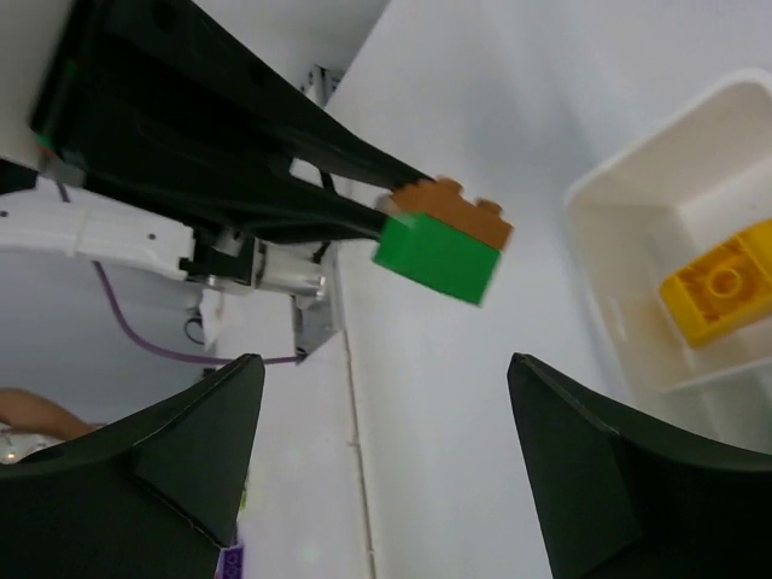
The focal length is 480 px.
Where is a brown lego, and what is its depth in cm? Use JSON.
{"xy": [438, 198], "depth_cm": 14.5}
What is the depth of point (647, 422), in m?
0.089
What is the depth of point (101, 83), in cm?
13.5
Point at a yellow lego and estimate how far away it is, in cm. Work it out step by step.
Position in the image: (719, 294)
Opposite edges: (712, 250), (748, 323)
Apparent size = sqrt((748 - 712)^2 + (323 - 250)^2) = 81 px
Physical size: about 3.5 cm
Distance = focal length * physical size / apparent size = 480 * 3.5 / 81 = 20.7 cm
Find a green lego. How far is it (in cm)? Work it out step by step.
Position in the image: (419, 247)
Opposite edges: (423, 283), (449, 226)
Apparent size = sqrt((449 - 423)^2 + (283 - 226)^2) = 63 px
Physical size: about 1.9 cm
Distance = focal length * physical size / apparent size = 480 * 1.9 / 63 = 14.5 cm
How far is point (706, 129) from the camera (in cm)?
20.3
